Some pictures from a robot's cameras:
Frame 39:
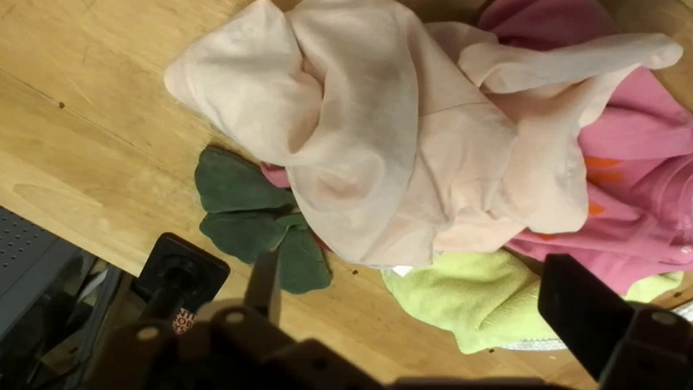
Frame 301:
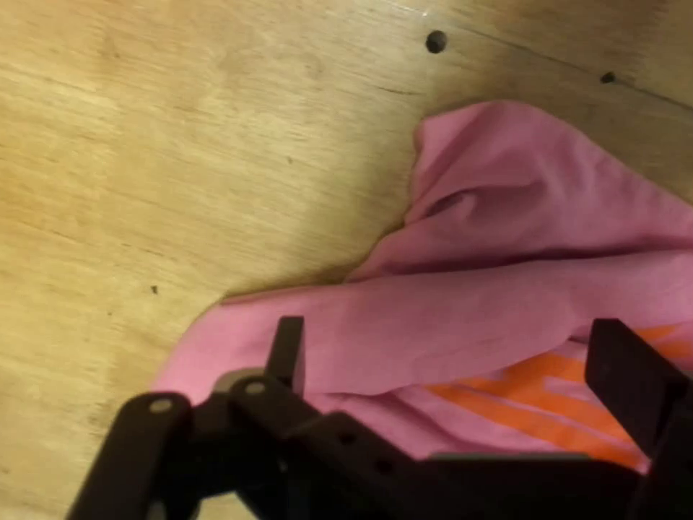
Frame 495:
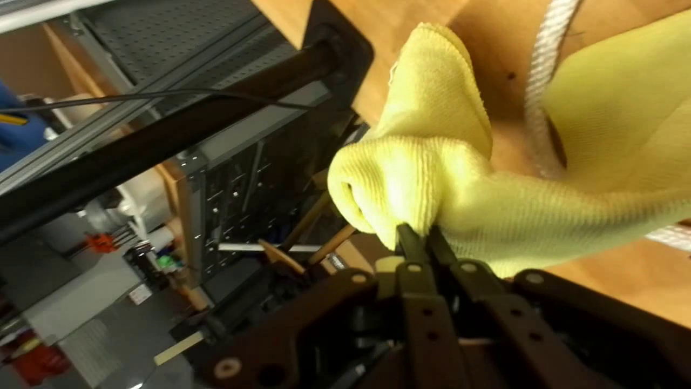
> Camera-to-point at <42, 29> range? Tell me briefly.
Close to 104.3 cm.
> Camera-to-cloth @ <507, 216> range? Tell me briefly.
Somewhere near 15.9 cm.
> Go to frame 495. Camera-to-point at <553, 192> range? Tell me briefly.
15.6 cm.
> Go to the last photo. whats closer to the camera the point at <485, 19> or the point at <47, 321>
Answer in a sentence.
The nearer one is the point at <485, 19>.
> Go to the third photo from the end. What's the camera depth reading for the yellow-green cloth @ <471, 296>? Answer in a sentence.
The depth is 37.5 cm.
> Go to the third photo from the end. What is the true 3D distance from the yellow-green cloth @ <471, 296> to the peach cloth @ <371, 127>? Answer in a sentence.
They're about 19.2 cm apart.
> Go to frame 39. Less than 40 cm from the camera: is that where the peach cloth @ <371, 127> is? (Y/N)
Y
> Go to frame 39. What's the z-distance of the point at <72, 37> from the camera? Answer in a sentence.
I'd estimate 36.6 cm.
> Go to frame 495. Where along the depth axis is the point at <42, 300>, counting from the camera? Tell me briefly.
Roughly 244.6 cm from the viewpoint.
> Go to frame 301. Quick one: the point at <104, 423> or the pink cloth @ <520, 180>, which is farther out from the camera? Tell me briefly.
the point at <104, 423>
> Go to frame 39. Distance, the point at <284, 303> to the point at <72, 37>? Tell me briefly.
roughly 30.2 cm
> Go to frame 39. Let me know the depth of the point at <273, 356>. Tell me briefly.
Around 9.2 cm.
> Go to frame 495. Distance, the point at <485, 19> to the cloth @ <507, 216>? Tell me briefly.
roughly 16.3 cm
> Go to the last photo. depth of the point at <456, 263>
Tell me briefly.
Around 13.2 cm.
